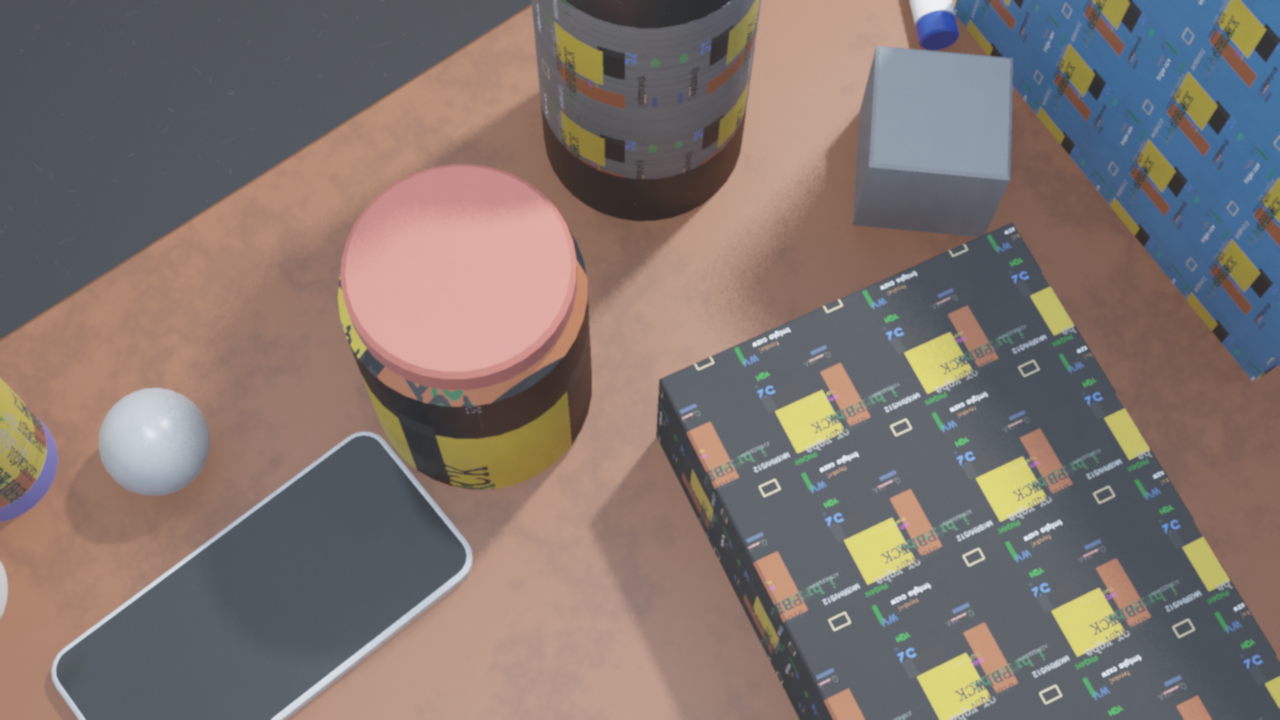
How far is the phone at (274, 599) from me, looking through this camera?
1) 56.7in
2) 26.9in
2) 26.9in
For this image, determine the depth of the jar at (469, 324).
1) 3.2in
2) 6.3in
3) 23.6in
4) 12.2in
3) 23.6in
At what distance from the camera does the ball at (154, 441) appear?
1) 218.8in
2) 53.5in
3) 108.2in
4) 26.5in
4) 26.5in
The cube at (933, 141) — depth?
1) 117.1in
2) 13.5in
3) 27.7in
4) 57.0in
3) 27.7in
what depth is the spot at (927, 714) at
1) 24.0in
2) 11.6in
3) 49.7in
1) 24.0in
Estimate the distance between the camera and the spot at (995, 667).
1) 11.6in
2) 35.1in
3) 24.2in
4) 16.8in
3) 24.2in
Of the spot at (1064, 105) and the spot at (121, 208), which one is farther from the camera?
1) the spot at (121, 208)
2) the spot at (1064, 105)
1) the spot at (121, 208)
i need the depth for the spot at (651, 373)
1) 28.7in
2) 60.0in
1) 28.7in
